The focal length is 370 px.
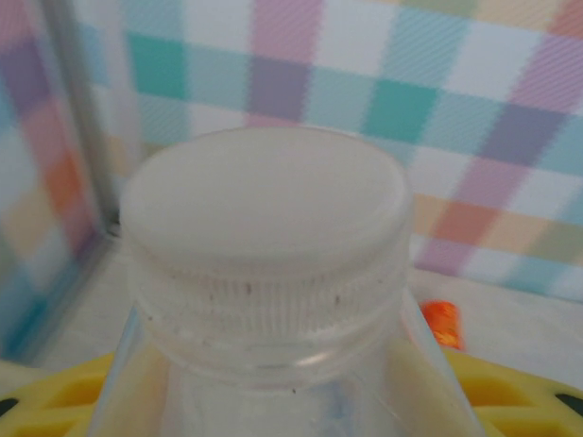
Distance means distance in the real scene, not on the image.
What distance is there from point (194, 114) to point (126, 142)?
0.142 meters

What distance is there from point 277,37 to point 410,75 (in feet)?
0.596

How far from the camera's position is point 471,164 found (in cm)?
56.8

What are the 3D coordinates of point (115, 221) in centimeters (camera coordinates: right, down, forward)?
(-35.1, 0.6, 73.0)

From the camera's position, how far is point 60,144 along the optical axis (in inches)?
21.96

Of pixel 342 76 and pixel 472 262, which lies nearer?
pixel 342 76

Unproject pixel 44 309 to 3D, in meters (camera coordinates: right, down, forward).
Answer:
(-0.396, 0.146, 0.581)

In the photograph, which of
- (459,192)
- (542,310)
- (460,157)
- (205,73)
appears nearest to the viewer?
(205,73)

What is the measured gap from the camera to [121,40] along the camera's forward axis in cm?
50.4

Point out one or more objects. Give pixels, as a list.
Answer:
- clear white-capped bottle (265, 236)

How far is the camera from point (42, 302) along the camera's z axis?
587 millimetres

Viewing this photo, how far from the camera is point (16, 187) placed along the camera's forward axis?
1.584ft

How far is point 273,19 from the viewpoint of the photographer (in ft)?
1.526

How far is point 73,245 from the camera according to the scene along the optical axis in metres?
0.644

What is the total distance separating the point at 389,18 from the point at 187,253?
47.5 cm

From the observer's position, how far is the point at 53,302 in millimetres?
592

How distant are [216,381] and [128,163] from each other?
0.655 meters

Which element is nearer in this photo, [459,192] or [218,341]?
[218,341]
